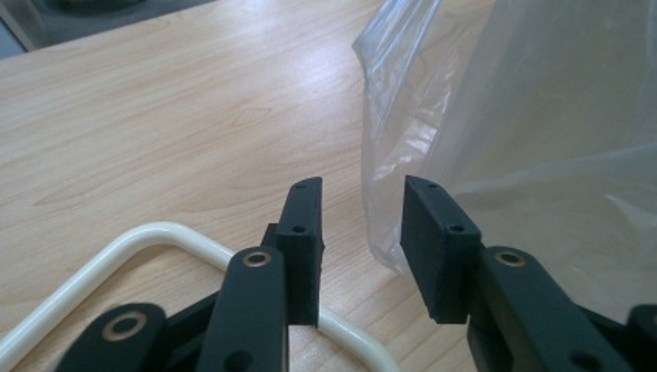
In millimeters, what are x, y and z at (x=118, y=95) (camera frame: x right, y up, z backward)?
(-163, 70, -258)

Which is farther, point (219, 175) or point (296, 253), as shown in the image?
point (219, 175)

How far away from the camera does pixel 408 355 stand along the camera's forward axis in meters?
0.15

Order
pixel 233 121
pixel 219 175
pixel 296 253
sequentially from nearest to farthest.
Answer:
pixel 296 253 < pixel 219 175 < pixel 233 121

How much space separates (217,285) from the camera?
0.553 ft

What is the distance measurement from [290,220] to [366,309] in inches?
3.91

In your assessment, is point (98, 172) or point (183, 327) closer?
point (183, 327)

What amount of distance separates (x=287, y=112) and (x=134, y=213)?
12.0 centimetres

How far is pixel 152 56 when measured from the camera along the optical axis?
0.29m

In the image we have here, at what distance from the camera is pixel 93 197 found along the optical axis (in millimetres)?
200

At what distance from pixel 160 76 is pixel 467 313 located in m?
0.28

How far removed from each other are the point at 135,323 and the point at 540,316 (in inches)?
2.67

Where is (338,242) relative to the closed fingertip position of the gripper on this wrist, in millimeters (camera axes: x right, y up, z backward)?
(-5, -24, -71)

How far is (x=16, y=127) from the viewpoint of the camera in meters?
0.23

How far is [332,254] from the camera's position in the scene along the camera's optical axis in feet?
0.59

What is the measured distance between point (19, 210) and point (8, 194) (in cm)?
1.6

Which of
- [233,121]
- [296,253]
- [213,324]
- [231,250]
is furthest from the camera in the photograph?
[233,121]

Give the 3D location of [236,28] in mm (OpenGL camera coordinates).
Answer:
(-89, 149, -319)

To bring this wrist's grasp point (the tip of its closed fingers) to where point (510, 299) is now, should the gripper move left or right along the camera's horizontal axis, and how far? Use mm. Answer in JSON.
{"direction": "right", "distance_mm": 21}

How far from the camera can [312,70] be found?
280mm

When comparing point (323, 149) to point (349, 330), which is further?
point (323, 149)

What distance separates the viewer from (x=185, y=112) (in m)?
0.25

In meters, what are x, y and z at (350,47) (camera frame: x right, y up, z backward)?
(0.019, 0.124, -0.302)

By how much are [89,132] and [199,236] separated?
0.445 feet

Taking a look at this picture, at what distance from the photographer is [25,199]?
0.653 feet

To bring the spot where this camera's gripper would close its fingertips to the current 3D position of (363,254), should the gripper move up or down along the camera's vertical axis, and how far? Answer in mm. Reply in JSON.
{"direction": "down", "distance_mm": 30}

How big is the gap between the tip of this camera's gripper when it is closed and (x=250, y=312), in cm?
6.2
